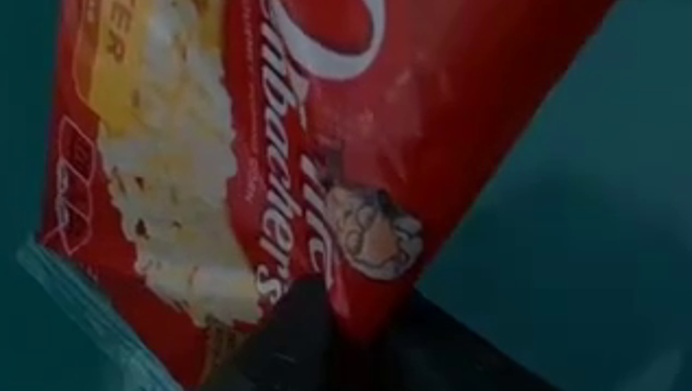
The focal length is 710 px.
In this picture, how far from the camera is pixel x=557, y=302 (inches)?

6.4in

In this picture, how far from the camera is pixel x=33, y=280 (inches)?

7.2in

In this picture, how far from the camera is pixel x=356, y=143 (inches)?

3.3in

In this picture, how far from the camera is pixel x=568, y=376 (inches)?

6.2in

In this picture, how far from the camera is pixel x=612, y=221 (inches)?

6.5in

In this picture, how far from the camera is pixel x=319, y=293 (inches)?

3.8in

